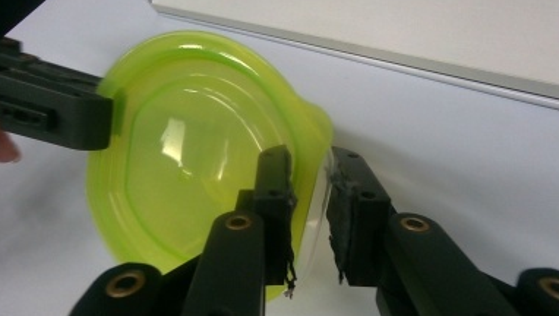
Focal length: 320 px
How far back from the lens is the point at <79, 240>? 8.3 inches
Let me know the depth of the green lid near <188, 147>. 5.0 inches
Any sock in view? no
